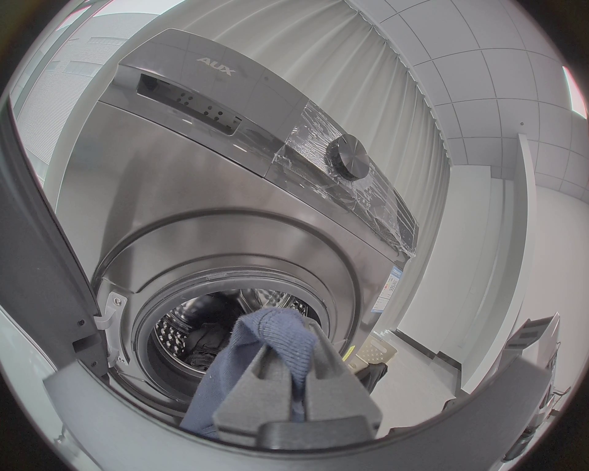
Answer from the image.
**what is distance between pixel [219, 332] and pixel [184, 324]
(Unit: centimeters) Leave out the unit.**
11.6

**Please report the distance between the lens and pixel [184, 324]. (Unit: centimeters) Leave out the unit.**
38.3

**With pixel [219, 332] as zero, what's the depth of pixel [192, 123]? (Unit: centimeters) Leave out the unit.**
-28.0

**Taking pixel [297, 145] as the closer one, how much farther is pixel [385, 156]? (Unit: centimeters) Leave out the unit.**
81.0

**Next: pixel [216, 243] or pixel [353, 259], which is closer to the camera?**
pixel [216, 243]

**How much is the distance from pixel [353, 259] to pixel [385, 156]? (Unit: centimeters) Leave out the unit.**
108.8

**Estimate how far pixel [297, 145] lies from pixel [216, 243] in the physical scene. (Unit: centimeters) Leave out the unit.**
13.0

